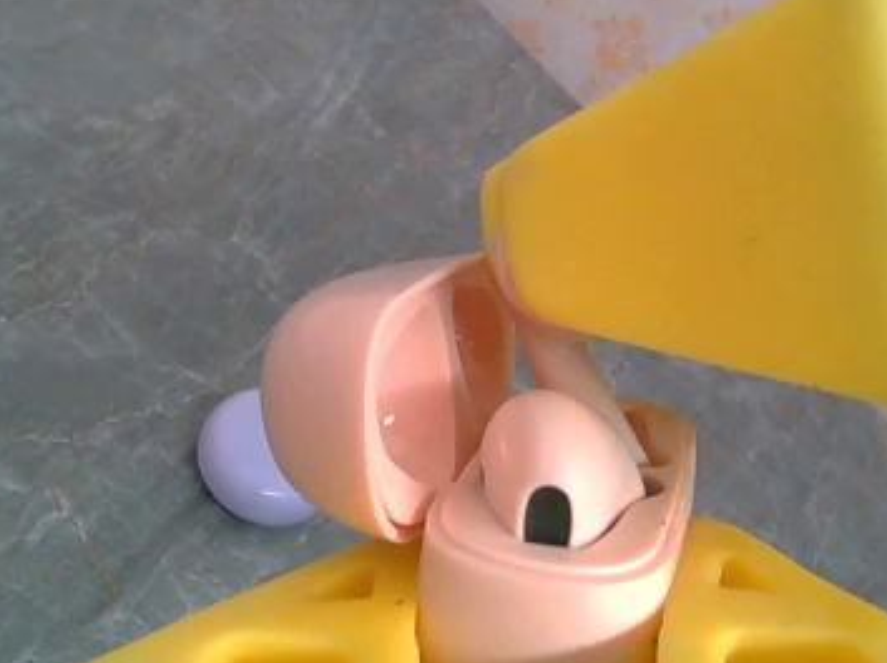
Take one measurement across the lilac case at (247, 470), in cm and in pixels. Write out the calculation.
Physical size ≈ 4.4 cm
Endpoints: (216, 405), (273, 525)
Apparent size = √((273 − 216)² + (525 − 405)²) = 133 px
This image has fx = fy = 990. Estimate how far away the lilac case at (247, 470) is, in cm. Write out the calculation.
Distance from the camera = focal length × physical size / apparent size = 990 × 4.4 / 133 = 32.8 cm
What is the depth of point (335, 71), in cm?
56.6
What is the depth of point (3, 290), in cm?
33.6
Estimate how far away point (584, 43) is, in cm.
78.6
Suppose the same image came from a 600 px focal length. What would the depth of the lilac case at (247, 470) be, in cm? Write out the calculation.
Distance from the camera = focal length × physical size / apparent size = 600 × 4.4 / 133 = 19.8 cm
